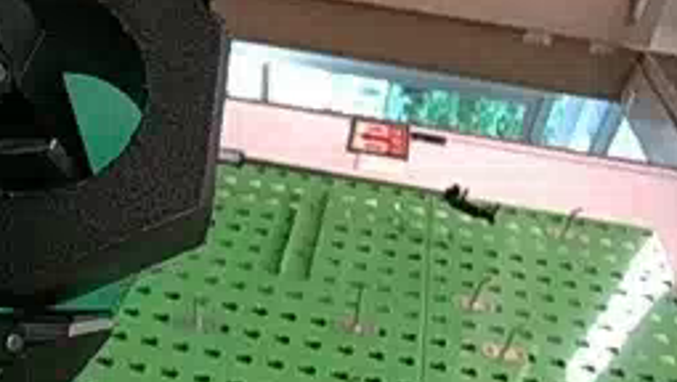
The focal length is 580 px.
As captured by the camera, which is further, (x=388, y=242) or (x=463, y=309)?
(x=388, y=242)

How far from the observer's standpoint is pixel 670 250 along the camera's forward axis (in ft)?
4.505

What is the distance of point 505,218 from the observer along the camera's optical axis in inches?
47.97

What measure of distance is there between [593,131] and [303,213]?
5.916 feet

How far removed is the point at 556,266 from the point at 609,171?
673 mm

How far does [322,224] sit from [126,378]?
478mm

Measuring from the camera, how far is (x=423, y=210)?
1213 millimetres

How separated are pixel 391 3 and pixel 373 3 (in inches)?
3.25

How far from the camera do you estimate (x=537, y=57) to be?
259.0cm

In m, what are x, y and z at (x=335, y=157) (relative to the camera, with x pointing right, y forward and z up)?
(-0.006, 1.556, 0.086)

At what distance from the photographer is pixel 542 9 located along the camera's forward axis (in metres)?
2.484

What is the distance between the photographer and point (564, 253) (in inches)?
44.98

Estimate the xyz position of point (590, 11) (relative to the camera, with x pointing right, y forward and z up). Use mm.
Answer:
(1055, 2451, 745)

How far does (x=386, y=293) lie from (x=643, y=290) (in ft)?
1.665

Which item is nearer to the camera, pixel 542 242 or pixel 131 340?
pixel 131 340

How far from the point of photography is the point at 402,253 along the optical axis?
1.095 metres

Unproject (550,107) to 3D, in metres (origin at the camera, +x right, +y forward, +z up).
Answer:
(0.940, 2.564, 0.366)

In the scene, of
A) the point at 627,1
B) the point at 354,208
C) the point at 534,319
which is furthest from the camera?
the point at 627,1

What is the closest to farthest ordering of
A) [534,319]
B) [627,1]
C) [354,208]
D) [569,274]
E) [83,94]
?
1. [83,94]
2. [534,319]
3. [569,274]
4. [354,208]
5. [627,1]

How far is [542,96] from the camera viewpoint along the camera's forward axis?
2566 mm

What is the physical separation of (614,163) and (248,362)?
1296 millimetres

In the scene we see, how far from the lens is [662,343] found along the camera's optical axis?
3.186 ft

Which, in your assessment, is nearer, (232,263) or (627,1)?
(232,263)
